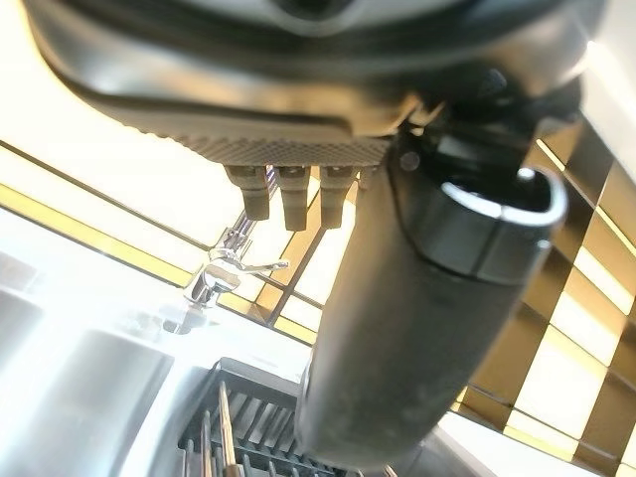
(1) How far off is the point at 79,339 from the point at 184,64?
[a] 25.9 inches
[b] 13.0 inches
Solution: [b] 13.0 inches
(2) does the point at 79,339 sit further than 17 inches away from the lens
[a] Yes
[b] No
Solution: [b] No
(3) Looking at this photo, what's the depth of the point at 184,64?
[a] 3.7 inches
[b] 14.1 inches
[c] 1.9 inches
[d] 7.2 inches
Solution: [c] 1.9 inches
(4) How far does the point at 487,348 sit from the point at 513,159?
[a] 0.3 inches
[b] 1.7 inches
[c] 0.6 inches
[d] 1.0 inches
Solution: [b] 1.7 inches
